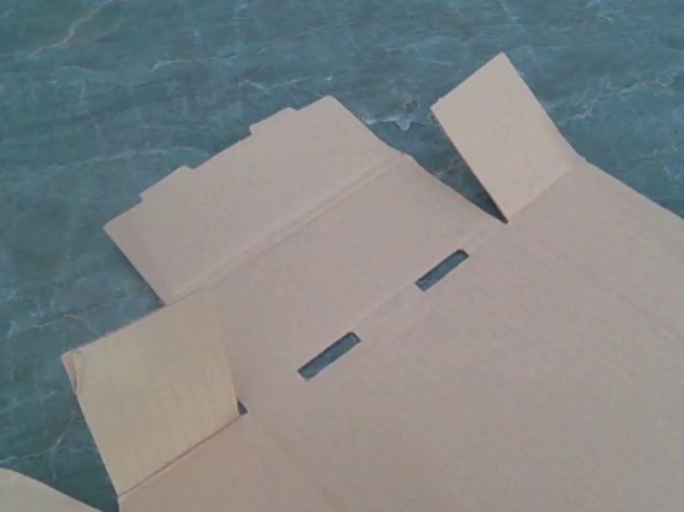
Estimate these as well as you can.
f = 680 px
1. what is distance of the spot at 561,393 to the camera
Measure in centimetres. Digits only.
18.0
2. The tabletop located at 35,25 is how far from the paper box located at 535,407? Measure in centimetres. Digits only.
27.9
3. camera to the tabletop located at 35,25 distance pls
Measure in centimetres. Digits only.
31.8
